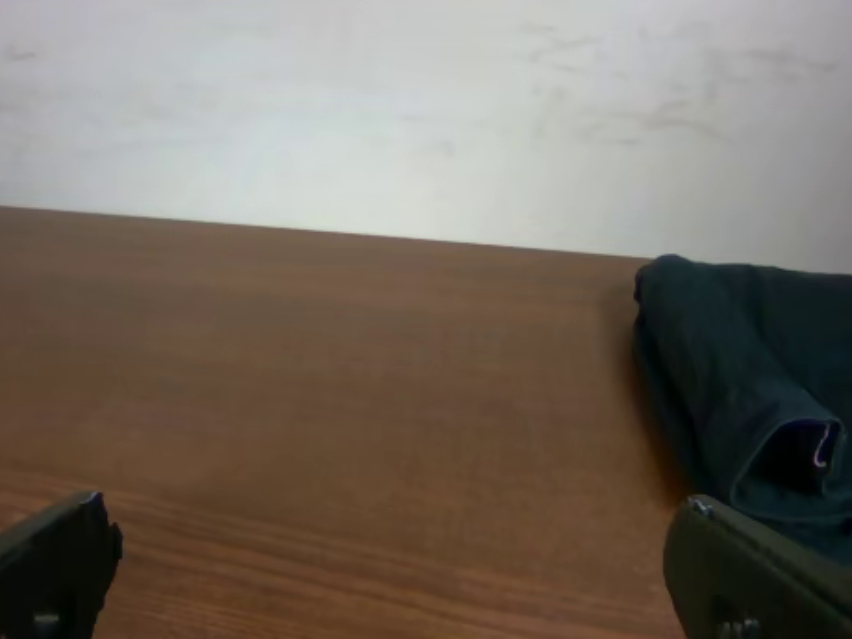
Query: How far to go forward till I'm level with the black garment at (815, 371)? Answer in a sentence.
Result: The approach-axis offset between the TCP and the black garment at (815, 371) is 0.238 m.
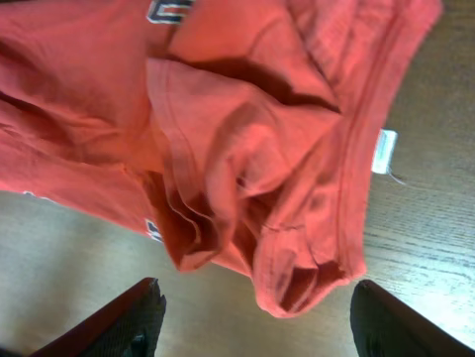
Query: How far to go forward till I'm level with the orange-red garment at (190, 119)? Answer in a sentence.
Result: The approach-axis offset between the TCP and the orange-red garment at (190, 119) is 0.165 m.
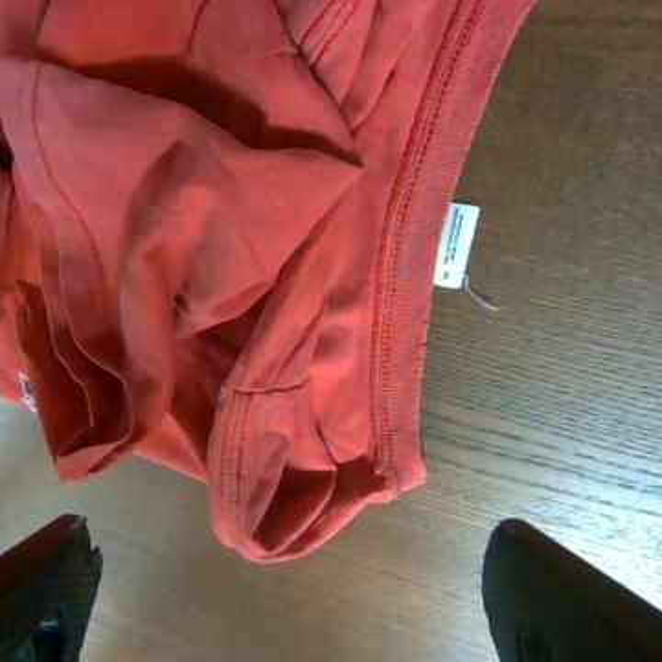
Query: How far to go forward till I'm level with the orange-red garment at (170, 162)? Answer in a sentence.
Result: The approach-axis offset between the TCP and the orange-red garment at (170, 162) is 0.135 m.
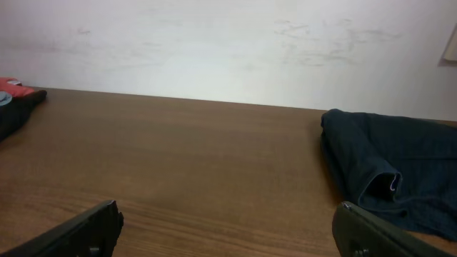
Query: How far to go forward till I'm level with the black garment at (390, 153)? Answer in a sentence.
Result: The approach-axis offset between the TCP and the black garment at (390, 153) is 0.238 m.
